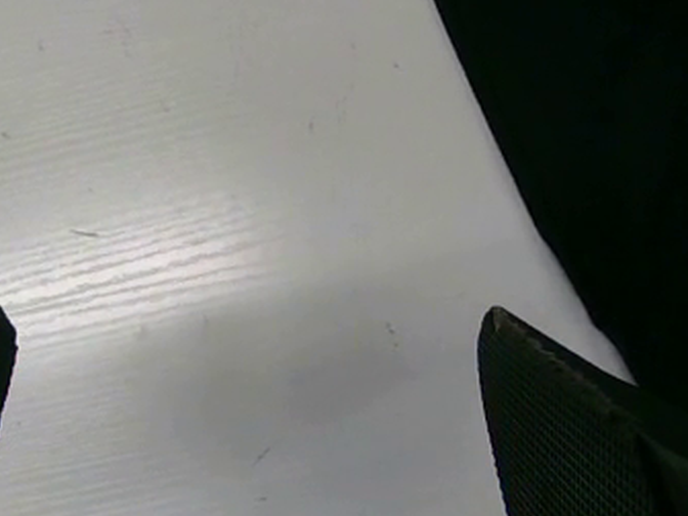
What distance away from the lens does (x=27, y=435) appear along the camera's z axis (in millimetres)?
344

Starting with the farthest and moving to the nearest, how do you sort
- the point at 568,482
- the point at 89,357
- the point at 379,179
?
1. the point at 379,179
2. the point at 89,357
3. the point at 568,482

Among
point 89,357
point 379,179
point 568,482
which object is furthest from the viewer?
point 379,179

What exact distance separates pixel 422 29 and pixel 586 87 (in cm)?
8.4

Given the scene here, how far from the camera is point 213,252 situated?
363 millimetres

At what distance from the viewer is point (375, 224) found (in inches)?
14.83

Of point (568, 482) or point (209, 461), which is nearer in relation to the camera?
point (568, 482)

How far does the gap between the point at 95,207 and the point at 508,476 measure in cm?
26.9

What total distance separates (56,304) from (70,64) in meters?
0.110

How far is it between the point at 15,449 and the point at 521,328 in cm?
28.2

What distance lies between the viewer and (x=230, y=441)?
36.0cm

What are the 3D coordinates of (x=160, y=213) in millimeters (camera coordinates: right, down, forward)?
(-84, -20, 360)

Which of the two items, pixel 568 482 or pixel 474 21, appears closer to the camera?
pixel 568 482

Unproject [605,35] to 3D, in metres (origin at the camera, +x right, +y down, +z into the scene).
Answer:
(0.126, -0.108, 0.398)

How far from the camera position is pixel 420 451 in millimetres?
374

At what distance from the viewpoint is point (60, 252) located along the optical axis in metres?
0.351

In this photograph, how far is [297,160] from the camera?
372 millimetres

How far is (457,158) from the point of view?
0.386 m

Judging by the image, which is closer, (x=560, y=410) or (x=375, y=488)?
(x=560, y=410)

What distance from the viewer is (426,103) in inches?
15.15

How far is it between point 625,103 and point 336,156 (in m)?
0.143

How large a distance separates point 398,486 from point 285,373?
0.237 ft

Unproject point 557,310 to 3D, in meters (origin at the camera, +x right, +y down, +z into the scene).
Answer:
(0.100, 0.024, 0.390)
